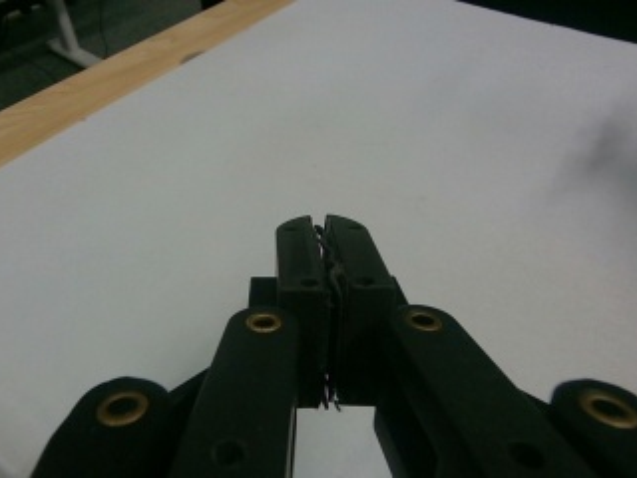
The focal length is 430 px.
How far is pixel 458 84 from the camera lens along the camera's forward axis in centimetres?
38.4

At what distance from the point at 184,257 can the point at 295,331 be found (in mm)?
186

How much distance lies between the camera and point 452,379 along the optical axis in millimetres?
60

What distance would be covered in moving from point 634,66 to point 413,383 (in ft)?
1.593

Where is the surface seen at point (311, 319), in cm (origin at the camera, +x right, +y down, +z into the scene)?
(-0.1, 1.4, 7.7)

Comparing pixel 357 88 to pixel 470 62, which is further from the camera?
pixel 470 62

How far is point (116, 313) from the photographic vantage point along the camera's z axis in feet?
0.696

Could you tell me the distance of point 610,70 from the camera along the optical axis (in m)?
0.415

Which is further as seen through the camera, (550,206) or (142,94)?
(142,94)

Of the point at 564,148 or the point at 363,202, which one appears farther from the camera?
the point at 564,148

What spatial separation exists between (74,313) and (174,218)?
8.0cm

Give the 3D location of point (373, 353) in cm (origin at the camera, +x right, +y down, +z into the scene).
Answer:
(1.0, 2.1, 7.9)

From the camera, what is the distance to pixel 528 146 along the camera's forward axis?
0.332 metres

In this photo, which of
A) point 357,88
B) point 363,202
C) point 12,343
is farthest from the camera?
point 357,88

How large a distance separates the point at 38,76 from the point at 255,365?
69.70 inches

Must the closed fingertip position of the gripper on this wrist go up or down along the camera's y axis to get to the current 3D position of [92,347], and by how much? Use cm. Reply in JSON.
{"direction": "down", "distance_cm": 4.5}

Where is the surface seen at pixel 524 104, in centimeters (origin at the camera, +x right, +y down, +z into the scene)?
(16.7, -11.0, 36.9)

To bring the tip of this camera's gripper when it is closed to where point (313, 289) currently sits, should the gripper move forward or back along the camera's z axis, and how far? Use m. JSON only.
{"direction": "back", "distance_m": 0.037}

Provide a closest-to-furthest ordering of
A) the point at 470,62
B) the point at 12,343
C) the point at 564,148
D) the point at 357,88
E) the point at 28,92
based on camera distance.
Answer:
the point at 12,343 < the point at 564,148 < the point at 357,88 < the point at 470,62 < the point at 28,92

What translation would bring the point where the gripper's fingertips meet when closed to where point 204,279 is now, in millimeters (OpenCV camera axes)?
(-61, 15, 117)

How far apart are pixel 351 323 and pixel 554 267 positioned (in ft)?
0.726

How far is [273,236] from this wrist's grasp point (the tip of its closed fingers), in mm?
145

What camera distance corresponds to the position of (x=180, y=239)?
9.75 inches

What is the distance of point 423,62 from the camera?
0.406 m

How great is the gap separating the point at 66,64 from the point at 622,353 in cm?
178.3

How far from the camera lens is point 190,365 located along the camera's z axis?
0.199 m

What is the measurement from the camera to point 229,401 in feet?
0.177
